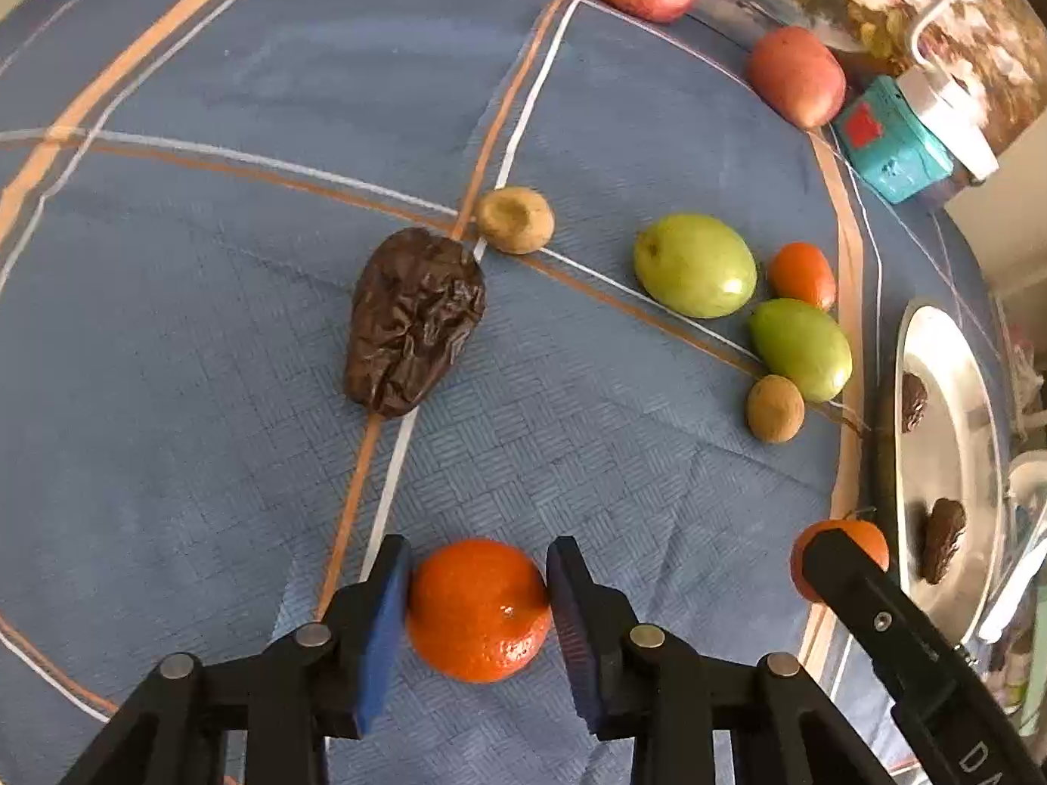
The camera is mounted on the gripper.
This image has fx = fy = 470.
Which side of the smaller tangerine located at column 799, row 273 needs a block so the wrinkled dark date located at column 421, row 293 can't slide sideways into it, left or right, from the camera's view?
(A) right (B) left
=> (B)
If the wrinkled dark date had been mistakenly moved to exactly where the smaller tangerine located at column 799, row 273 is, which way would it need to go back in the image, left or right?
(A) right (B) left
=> (B)
